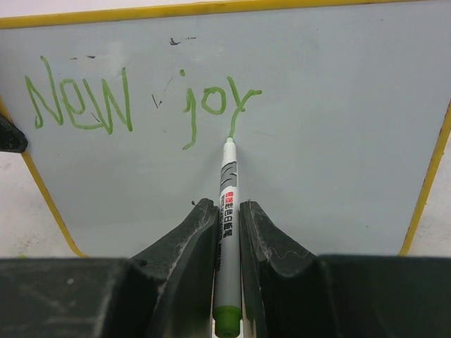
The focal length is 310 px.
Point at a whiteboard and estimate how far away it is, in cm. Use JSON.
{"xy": [125, 91], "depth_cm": 20.1}
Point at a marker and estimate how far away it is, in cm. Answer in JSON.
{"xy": [227, 315], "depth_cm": 9.2}
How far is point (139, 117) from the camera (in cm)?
21.0
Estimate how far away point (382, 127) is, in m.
0.198
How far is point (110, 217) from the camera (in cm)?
26.2
